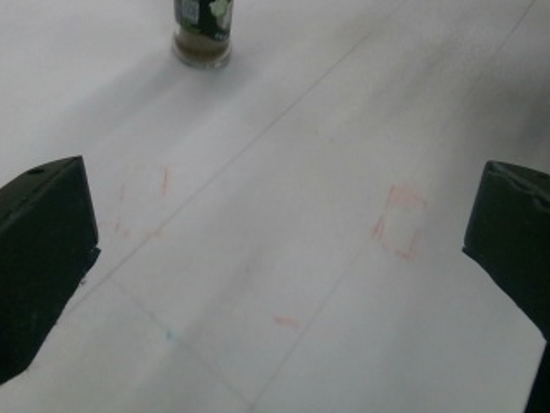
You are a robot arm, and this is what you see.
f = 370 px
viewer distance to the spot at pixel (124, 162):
21.1 centimeters
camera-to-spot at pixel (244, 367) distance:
17.3 centimeters
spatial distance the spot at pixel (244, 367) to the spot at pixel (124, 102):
17.3 centimeters
